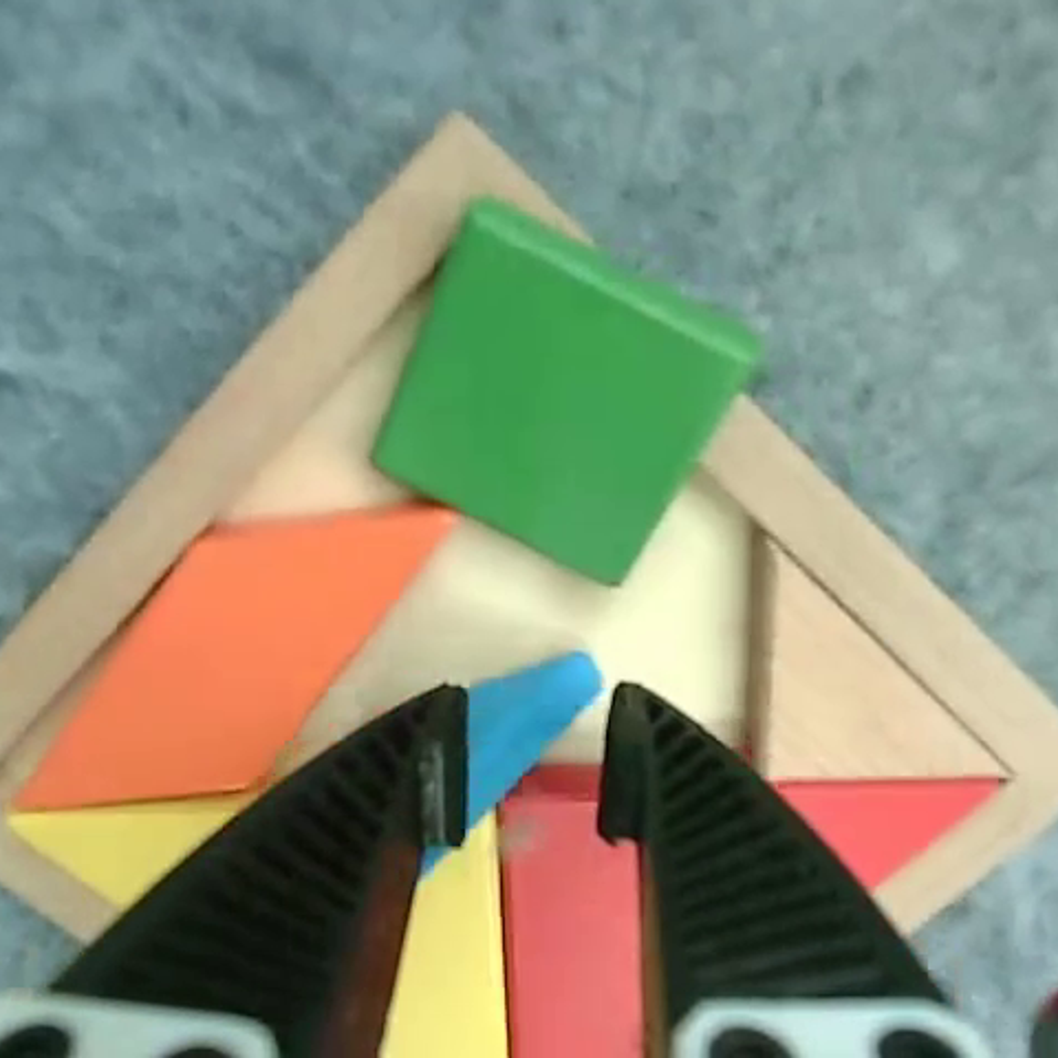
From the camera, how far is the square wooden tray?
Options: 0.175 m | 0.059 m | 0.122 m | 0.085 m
0.122 m
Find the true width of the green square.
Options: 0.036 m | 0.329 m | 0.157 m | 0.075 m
0.036 m
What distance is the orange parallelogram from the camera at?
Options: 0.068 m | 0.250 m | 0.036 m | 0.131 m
0.131 m
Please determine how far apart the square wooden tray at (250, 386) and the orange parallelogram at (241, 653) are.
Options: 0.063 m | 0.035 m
0.035 m
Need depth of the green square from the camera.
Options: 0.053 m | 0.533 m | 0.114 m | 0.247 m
0.114 m
